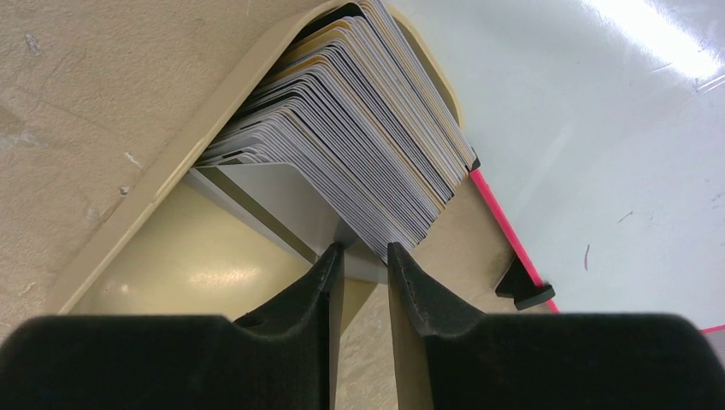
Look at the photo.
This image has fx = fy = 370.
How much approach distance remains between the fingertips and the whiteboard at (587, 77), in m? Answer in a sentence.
The along-axis distance from the fingertips to the whiteboard at (587, 77) works out to 0.077 m.
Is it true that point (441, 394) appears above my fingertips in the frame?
No.
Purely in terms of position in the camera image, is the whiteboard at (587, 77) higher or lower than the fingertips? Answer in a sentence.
The whiteboard at (587, 77) is higher in the camera image.
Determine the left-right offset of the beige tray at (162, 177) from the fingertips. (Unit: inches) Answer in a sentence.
The left/right displacement of the beige tray at (162, 177) relative to the tool tip is 2.8 in to the left.
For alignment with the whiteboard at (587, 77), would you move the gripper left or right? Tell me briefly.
The whiteboard at (587, 77) lies to the gripper's right.
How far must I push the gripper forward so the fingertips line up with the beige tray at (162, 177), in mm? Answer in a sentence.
Ignoring sideways offset, the beige tray at (162, 177) is ahead of the fingertips along the approach axis by 9 mm.
